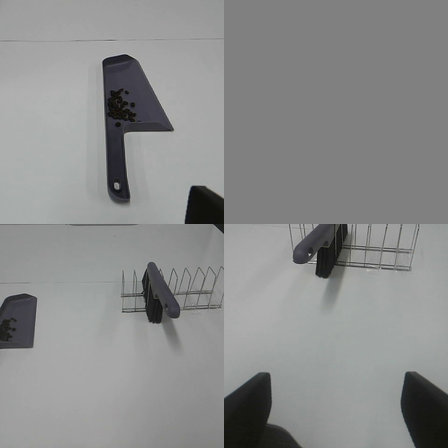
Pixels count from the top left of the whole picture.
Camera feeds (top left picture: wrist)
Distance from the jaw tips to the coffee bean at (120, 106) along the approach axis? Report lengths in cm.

42.1 centimetres.

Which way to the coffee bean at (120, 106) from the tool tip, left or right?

Right.

